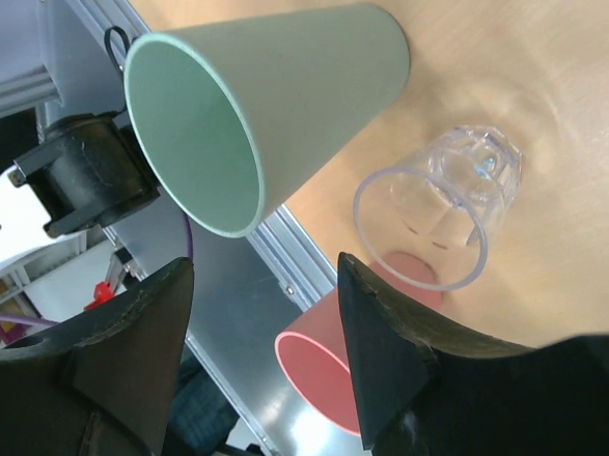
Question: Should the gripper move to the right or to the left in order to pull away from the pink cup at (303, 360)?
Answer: Left

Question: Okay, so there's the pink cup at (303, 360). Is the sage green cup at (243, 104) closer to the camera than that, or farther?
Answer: Closer

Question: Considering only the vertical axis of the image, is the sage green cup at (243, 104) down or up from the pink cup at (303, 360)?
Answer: Up

